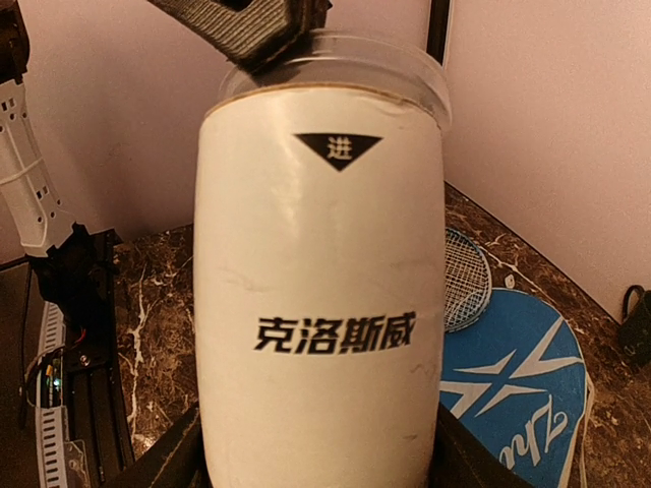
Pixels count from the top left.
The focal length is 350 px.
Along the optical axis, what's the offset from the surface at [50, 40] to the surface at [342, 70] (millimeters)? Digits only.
-291

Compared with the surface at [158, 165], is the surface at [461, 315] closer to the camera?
yes

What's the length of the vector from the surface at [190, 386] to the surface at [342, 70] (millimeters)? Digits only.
394

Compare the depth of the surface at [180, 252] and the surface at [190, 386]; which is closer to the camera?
surface at [190, 386]

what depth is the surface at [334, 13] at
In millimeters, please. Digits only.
558

